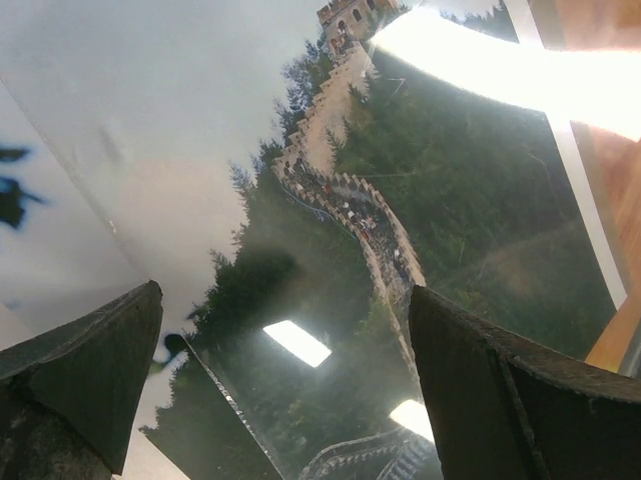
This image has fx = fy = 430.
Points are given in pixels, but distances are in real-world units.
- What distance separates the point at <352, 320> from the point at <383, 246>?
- Going straight from the point at <352, 320> to the point at <383, 246> covers 3.7 centimetres.
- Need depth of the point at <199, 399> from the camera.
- The scene depth at the point at <199, 399> is 16.1 centimetres.
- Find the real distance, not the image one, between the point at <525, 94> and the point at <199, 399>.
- distance from the point at <525, 94> to the point at <199, 399> is roughly 23.4 centimetres
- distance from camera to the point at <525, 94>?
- The z-distance from the camera to the point at <525, 94> is 25.3 centimetres.
